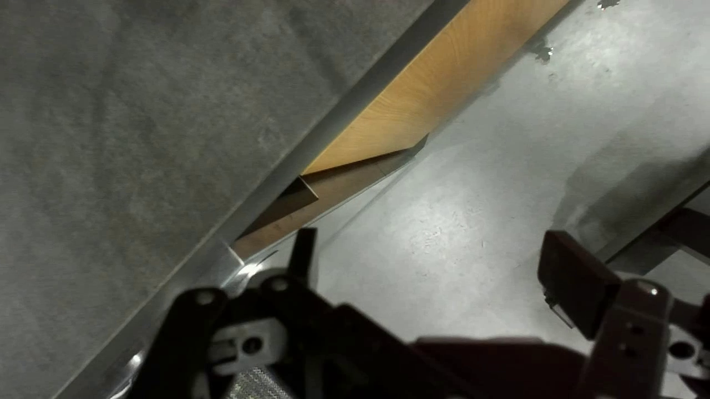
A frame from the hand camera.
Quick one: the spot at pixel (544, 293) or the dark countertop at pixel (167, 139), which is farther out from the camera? the spot at pixel (544, 293)
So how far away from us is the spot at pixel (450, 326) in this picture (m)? approx. 1.014 meters
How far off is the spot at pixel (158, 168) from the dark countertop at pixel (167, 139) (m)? approx. 0.013 meters
